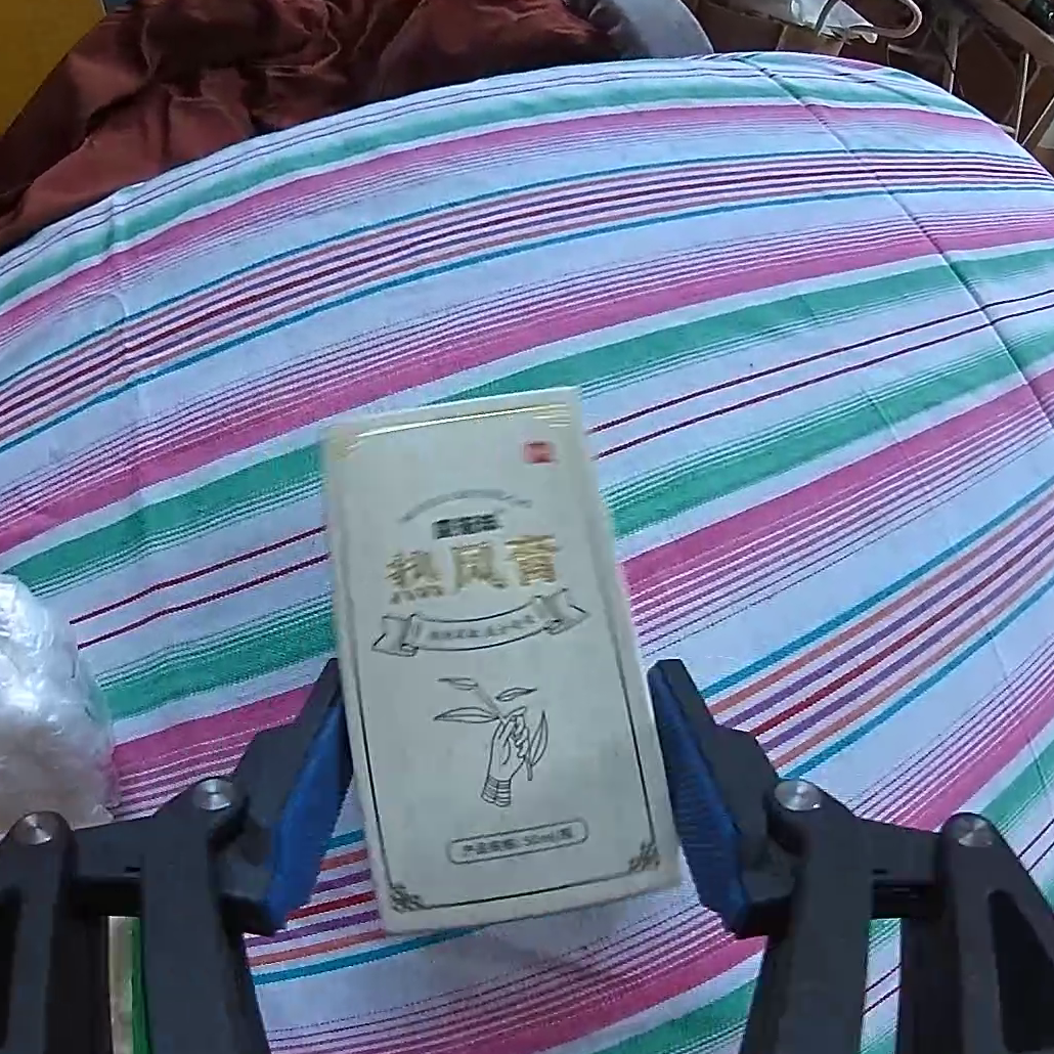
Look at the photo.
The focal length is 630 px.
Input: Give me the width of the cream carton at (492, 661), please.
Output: 5.1 cm
